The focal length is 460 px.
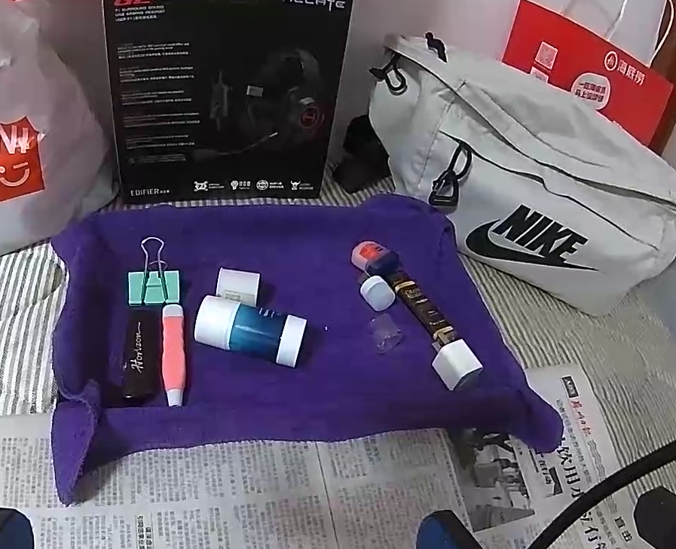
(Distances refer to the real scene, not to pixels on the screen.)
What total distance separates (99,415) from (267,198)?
12.24 inches

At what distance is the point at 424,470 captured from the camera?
11.89 inches

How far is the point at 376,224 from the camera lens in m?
0.449

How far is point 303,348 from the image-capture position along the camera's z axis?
1.147 feet

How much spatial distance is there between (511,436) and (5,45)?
1.553 feet

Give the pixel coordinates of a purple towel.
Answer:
(308,401)

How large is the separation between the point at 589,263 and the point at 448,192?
0.167 m

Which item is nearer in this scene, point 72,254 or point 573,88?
point 72,254

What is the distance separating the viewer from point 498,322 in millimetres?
434

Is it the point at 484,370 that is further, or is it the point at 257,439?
the point at 484,370

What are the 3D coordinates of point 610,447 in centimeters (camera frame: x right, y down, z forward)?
(26.0, 13.4, 35.1)

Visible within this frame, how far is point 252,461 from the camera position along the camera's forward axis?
278 mm

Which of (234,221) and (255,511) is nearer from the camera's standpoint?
(255,511)

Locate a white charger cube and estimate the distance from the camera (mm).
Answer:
(457,364), 340 mm

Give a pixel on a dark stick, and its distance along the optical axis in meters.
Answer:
(421, 310), 0.395 meters

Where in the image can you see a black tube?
[139, 355]

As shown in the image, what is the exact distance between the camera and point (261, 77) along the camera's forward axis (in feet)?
1.304

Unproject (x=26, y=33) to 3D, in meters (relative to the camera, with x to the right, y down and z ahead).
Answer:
(-0.206, -0.196, 0.253)

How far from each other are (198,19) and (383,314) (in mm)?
289

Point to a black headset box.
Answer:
(225, 91)

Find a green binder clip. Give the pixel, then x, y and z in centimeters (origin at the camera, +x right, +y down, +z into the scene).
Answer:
(155,285), at (-14.3, 0.6, 34.7)

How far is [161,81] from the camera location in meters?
0.369

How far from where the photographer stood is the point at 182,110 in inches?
15.55
